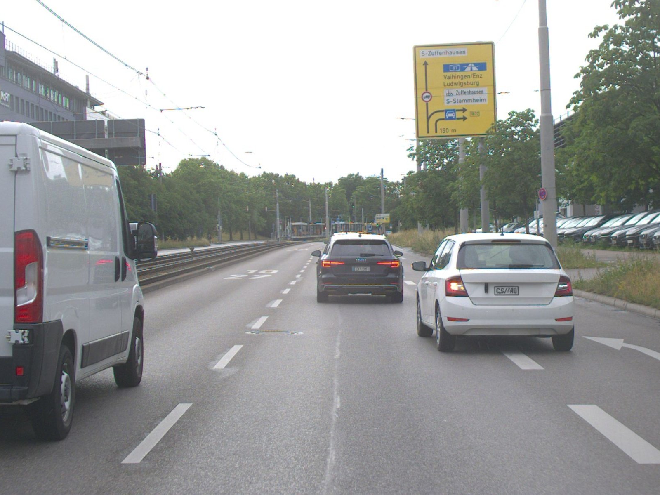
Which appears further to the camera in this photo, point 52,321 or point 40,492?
point 52,321

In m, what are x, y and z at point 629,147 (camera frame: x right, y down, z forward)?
(6.21, -2.06, 29.31)

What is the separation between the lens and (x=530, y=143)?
168 ft

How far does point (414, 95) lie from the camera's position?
56673 millimetres

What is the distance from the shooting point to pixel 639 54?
30203mm

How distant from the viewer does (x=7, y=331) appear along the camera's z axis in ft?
28.0

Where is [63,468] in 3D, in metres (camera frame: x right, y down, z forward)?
(-1.67, 1.38, 8.89)

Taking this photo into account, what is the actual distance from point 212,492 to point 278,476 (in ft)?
2.23

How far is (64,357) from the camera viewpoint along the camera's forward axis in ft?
31.7

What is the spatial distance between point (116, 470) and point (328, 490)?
4.85 feet

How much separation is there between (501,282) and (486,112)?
135ft

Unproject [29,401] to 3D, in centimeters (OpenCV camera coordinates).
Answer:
(-180, 92, 849)

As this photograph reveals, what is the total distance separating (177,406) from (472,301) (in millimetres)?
5126

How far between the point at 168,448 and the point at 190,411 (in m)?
1.92

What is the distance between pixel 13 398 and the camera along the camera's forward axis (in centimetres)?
841

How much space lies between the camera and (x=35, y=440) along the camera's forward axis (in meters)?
8.50

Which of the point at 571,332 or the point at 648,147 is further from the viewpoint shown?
the point at 648,147

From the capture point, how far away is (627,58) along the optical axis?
97.0ft

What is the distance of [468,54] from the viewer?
5651cm

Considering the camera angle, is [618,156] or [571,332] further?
[618,156]

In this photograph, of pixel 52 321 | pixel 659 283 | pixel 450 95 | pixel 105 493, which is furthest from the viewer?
pixel 450 95

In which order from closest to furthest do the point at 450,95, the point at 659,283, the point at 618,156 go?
1. the point at 659,283
2. the point at 618,156
3. the point at 450,95

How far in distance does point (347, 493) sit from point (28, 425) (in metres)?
2.06
